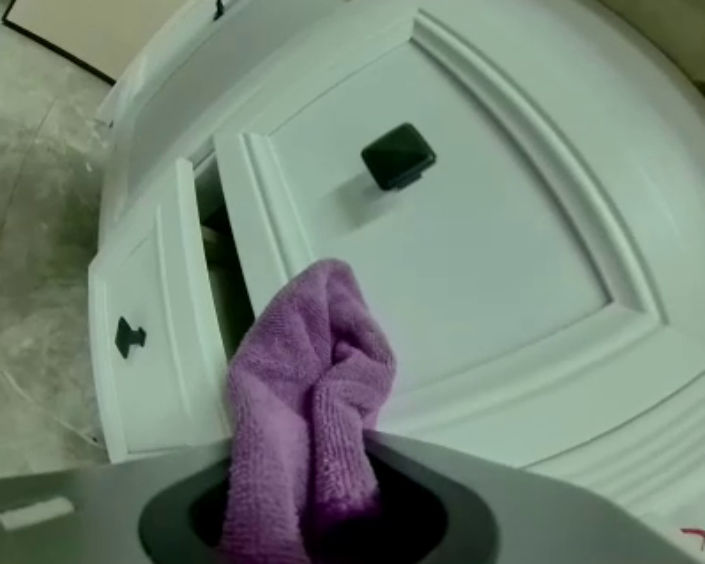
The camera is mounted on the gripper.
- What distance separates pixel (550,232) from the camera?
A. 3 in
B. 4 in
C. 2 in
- B
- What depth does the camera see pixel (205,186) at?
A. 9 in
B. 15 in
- A
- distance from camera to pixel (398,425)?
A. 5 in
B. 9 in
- A
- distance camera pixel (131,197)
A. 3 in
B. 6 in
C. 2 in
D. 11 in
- D
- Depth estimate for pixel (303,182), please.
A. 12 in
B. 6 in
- B
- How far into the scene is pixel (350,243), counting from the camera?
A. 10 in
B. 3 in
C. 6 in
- C
